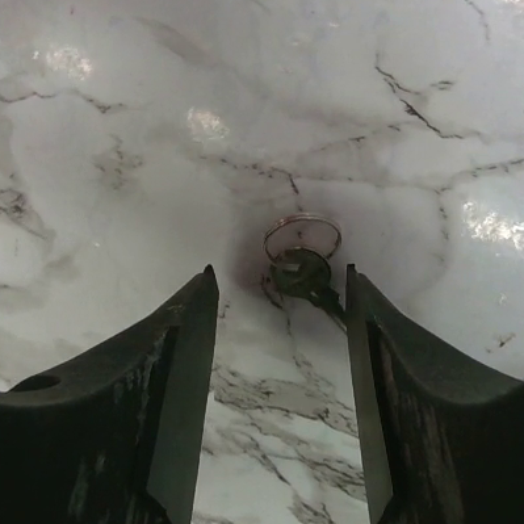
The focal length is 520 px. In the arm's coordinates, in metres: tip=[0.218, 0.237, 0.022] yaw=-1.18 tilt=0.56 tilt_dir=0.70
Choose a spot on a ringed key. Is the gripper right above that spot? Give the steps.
Ringed key: at (301, 268)
Where the gripper would land: (287, 273)
Error right in the image ≈ 0.004 m
Error up in the image ≈ 0.003 m
Image right, in the arm's axes = (cos(yaw), sin(yaw)) = (cos(-1.18), sin(-1.18)) = (0.381, -0.925)
Image up, in the arm's axes = (-sin(yaw), cos(yaw)) = (0.925, 0.381)
Move = error right × image right + error up × image up = 0.004 × (0.381, -0.925) + 0.003 × (0.925, 0.381) = (0.004, -0.003) m
Target = tip + move = (0.218, 0.237) + (0.004, -0.003) = (0.222, 0.234) m
Length of the move = √(0.004² + (-0.003)²) = 0.005 m
Lined up (within 0.02 m)? 0.005 < 0.02, so yes
